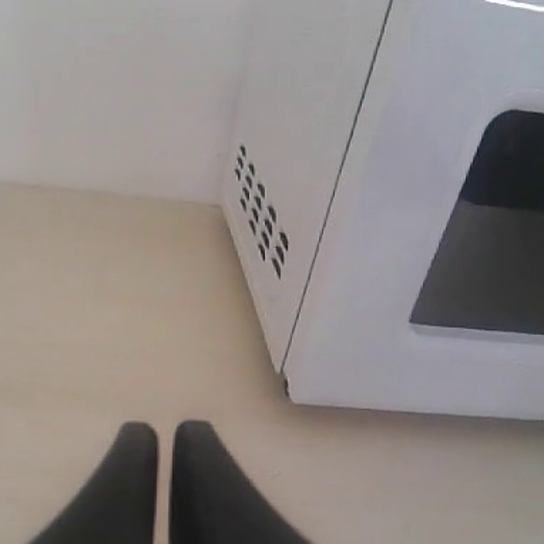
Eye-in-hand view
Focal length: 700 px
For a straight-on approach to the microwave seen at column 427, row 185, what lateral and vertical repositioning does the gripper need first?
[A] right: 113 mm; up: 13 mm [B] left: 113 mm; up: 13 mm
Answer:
A
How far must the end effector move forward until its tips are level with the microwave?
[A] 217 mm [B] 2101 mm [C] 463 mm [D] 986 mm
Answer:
A
